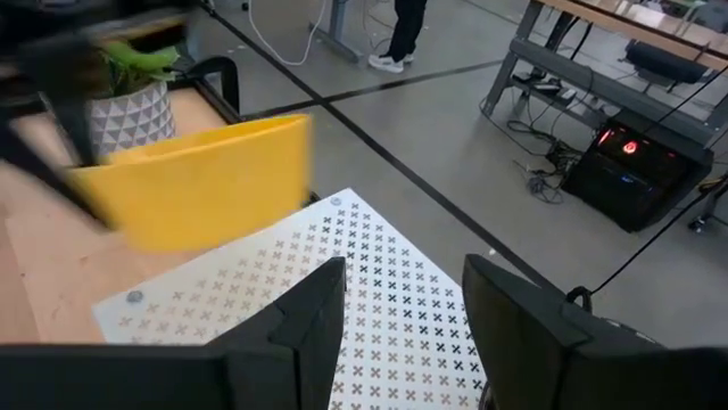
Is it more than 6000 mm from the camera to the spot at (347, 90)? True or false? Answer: false
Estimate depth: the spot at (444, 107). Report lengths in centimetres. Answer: 264.0 cm
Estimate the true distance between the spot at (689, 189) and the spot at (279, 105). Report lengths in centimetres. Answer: 226.3 cm
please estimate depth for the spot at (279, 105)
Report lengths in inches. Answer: 89.4 in
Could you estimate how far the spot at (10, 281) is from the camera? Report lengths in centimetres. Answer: 36.4 cm
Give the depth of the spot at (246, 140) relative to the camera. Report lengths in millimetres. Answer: 161 mm
